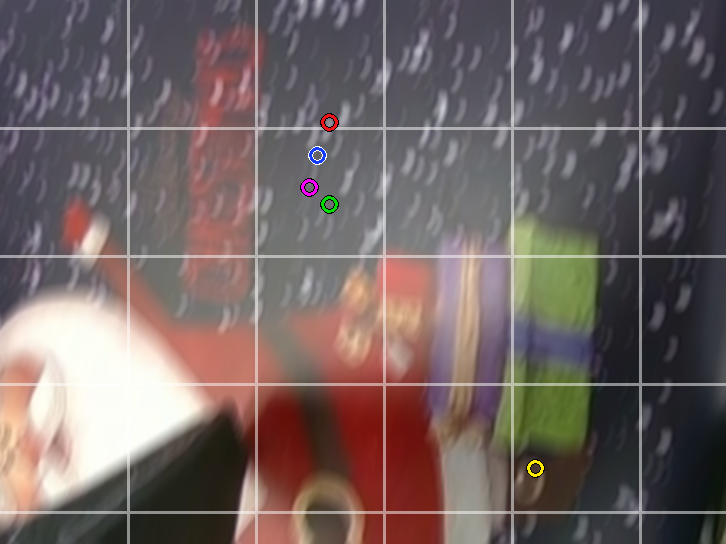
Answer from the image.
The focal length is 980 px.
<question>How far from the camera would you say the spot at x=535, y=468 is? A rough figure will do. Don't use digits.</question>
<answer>thirteen centimetres</answer>
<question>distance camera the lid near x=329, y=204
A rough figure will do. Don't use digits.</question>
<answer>fifteen centimetres</answer>
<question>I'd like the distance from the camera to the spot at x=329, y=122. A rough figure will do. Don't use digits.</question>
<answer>fourteen centimetres</answer>
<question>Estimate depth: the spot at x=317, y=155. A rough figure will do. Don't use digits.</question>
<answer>fifteen centimetres</answer>
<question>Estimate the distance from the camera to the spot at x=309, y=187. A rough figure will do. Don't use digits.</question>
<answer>fifteen centimetres</answer>
